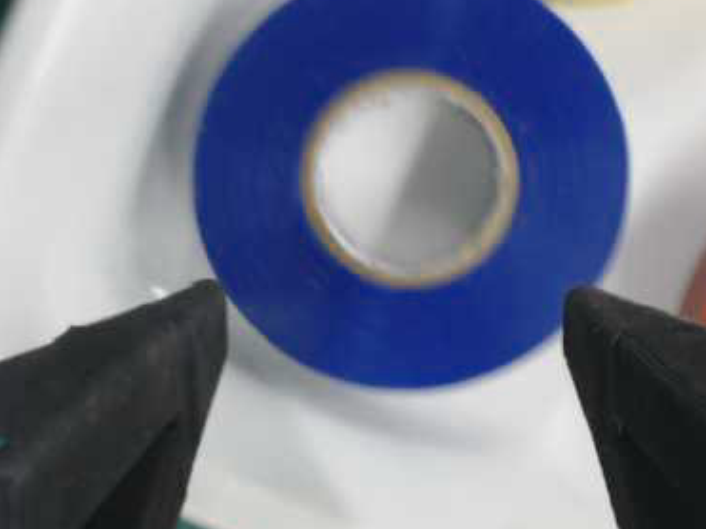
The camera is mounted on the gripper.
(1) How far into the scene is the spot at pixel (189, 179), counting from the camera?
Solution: 0.226 metres
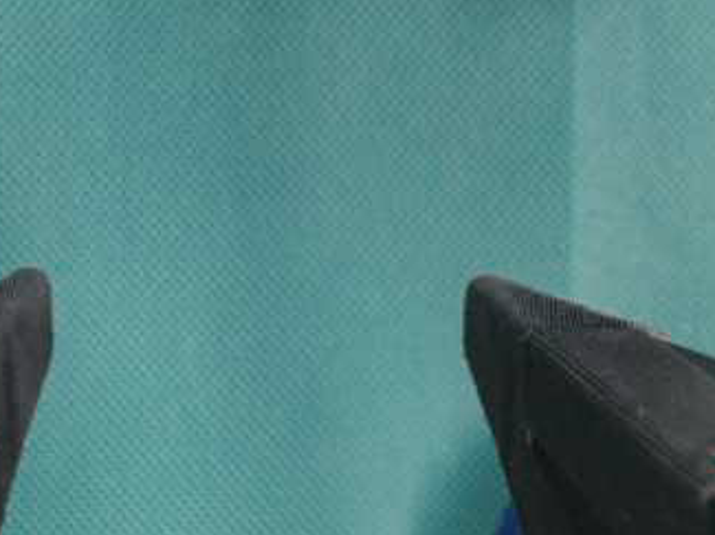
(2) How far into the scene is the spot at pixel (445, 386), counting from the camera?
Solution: 0.237 metres
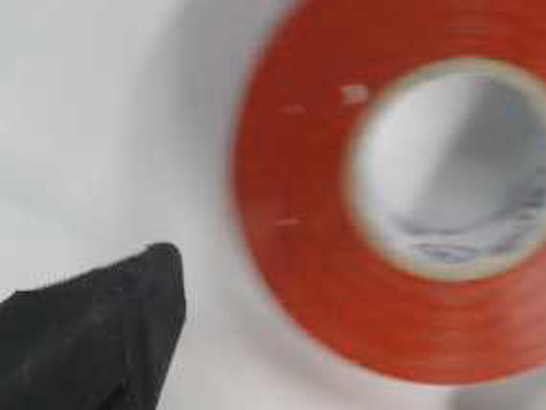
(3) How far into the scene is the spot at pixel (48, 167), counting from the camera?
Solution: 0.210 metres
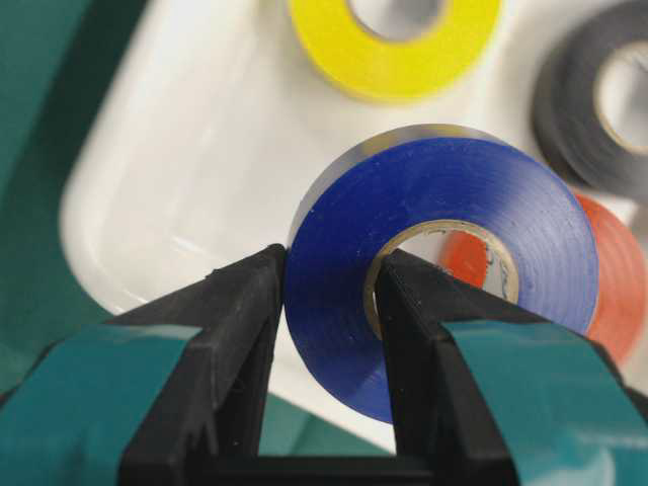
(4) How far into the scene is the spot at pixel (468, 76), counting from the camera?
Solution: 0.240 metres
